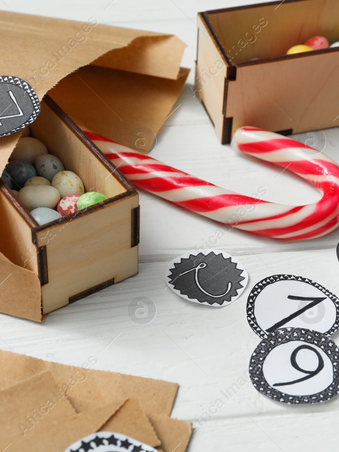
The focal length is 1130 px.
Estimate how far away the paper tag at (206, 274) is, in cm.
49.8
